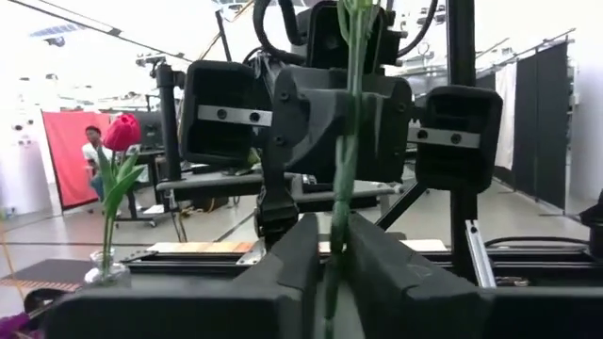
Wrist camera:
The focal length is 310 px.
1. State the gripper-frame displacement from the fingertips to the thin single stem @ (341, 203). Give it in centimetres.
right: 0.2 cm, up: 1.1 cm, back: 0.4 cm
